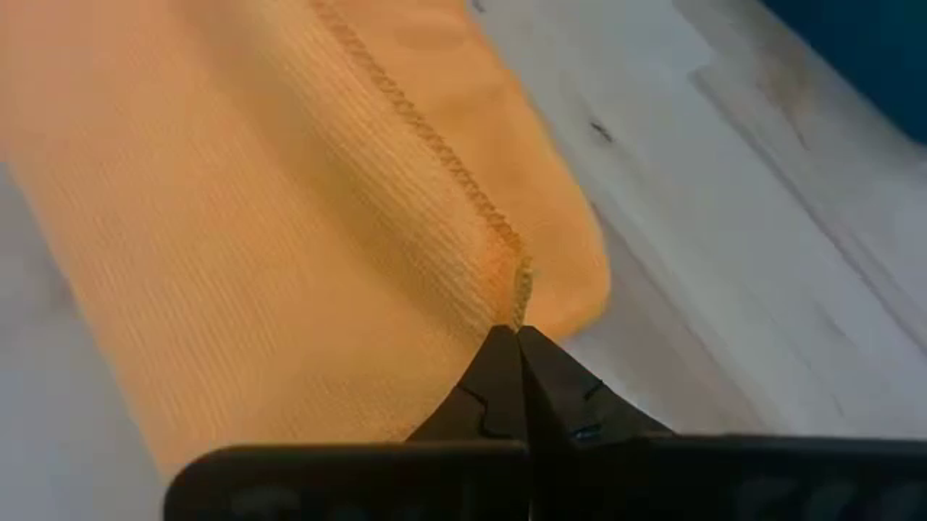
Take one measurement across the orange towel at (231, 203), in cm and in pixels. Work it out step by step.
True size ≈ 16.6 cm
Edge pixels: (71, 283), (503, 68)
Size in pixels = √((503 - 71)² + (283 - 68)²) = 483 px
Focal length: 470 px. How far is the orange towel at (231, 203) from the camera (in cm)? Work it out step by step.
Distance from the camera = focal length × true size / size in pixels = 470 × 16.6 / 483 = 16.2 cm
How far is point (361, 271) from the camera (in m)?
0.15
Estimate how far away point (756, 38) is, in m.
0.21
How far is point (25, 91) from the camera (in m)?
0.16
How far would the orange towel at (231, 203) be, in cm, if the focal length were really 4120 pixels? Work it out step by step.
Distance from the camera = focal length × true size / size in pixels = 4120 × 16.6 / 483 = 141.6 cm
